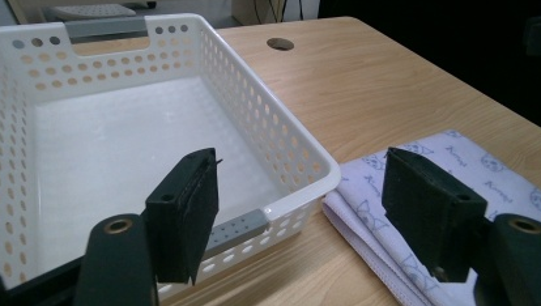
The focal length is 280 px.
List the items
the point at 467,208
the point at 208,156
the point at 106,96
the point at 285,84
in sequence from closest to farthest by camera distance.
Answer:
the point at 467,208 < the point at 208,156 < the point at 106,96 < the point at 285,84

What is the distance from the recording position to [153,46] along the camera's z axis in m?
0.343

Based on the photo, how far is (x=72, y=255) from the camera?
212 millimetres

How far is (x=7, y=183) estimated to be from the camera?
0.660 feet

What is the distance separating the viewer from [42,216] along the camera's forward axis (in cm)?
23.0

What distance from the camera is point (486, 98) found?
17.92 inches

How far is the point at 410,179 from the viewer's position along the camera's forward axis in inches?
3.28

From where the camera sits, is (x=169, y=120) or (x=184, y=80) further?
(x=184, y=80)

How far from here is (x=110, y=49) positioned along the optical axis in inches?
16.37

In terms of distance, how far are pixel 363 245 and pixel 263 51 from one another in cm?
35.7

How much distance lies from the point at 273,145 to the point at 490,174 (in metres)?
0.227

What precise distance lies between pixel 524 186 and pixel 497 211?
1.91 inches

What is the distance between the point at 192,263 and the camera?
0.074 metres

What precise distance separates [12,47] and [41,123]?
0.076m

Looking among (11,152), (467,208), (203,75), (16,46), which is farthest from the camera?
(203,75)

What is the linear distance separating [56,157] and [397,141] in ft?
1.227

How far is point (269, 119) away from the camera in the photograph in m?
0.255

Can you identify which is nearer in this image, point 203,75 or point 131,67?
point 131,67

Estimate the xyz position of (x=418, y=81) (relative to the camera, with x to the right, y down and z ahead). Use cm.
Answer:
(24.8, -11.9, 46.9)

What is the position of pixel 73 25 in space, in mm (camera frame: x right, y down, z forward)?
(-206, -133, 295)

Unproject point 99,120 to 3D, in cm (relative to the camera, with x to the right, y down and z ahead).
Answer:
(-18.9, -3.5, 31.3)

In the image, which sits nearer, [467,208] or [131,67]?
[467,208]

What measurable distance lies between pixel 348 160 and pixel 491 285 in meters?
0.262
